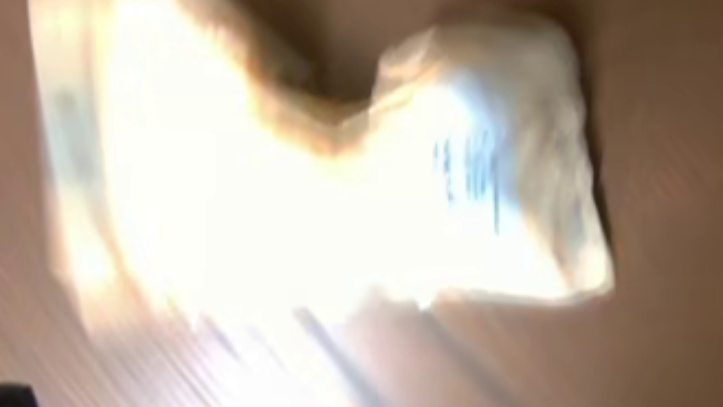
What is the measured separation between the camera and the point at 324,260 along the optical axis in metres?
0.30

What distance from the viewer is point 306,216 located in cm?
28.8

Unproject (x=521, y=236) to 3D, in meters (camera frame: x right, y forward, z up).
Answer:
(0.059, 0.263, -0.012)

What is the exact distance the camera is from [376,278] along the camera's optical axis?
0.980 feet

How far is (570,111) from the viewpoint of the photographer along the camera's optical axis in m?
0.25

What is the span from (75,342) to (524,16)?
24.0cm

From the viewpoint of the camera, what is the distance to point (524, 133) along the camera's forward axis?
0.783 ft

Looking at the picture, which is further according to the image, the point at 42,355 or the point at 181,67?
the point at 42,355

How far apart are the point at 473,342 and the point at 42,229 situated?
0.637ft

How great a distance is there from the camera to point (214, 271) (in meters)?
0.31

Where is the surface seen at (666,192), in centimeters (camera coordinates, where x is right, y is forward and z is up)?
(12.4, 28.4, 0.5)

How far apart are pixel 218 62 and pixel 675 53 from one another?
0.18 m

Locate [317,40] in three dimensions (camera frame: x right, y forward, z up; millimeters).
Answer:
(-18, 293, 67)

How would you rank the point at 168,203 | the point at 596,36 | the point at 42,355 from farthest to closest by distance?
the point at 42,355 → the point at 168,203 → the point at 596,36

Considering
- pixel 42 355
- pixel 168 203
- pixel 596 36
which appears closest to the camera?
pixel 596 36

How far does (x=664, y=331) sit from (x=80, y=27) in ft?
0.90

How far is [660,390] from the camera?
0.29 m

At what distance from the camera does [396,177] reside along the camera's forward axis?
0.25 meters

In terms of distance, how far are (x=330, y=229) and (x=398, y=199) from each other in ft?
0.13

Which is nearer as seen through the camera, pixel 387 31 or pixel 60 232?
pixel 387 31

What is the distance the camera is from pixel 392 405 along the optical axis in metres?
0.31

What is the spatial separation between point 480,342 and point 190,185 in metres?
0.14
